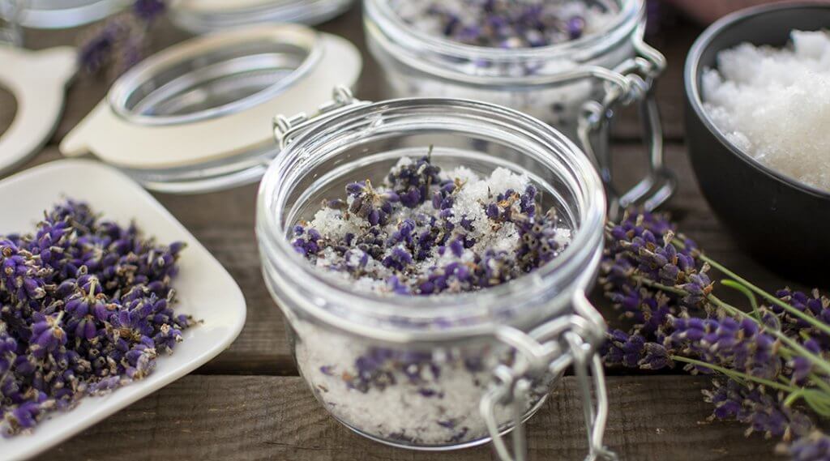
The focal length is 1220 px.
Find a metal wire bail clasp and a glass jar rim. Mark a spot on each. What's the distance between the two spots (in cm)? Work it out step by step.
Metal wire bail clasp: at (650, 121), depth ~ 36.3 cm
Glass jar rim: at (430, 305), depth ~ 26.4 cm
Gap in the image plane ~ 8.2 cm
Depth gap = 36.3 - 26.4 = 9.9 cm
Straight-line distance = sqrt(gap in the image plane**2 + depth gap**2) = sqrt(8.2**2 + 9.9**2) = 12.9 cm
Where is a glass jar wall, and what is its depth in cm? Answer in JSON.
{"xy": [421, 335], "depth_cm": 26.5}
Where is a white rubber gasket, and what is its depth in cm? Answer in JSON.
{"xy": [224, 126], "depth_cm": 37.2}
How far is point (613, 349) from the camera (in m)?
0.314
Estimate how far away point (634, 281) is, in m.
0.327
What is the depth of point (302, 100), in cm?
37.7
